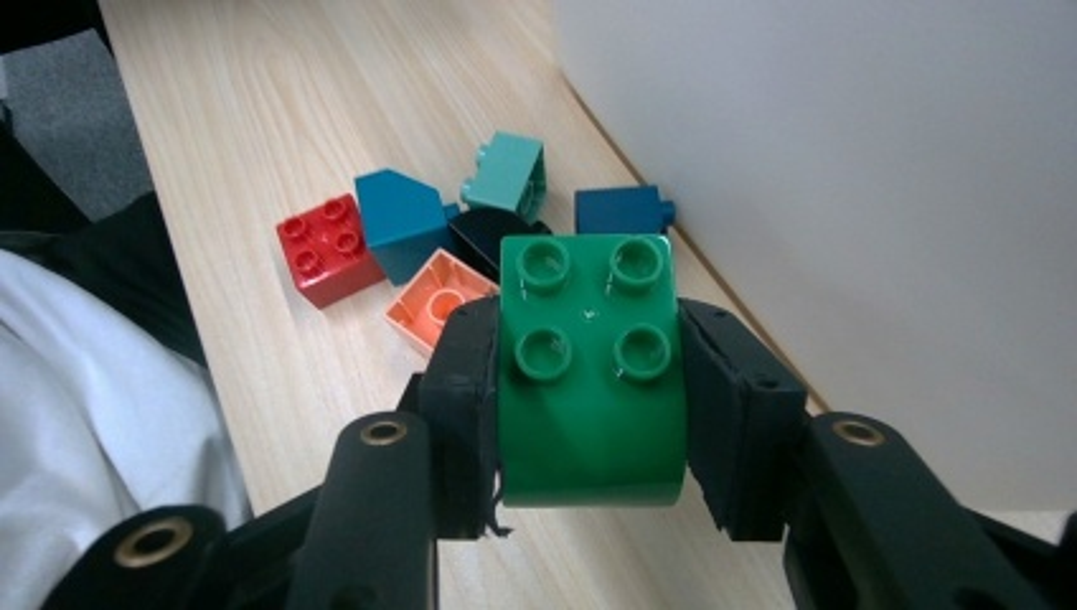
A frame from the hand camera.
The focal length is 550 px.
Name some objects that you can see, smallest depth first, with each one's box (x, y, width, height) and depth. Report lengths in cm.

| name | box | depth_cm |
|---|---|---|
| blue toy block | [574, 186, 102, 48] | 18.8 |
| blue toy block | [356, 170, 104, 115] | 19.2 |
| red toy block | [386, 249, 112, 109] | 19.8 |
| red toy block | [277, 193, 109, 115] | 20.4 |

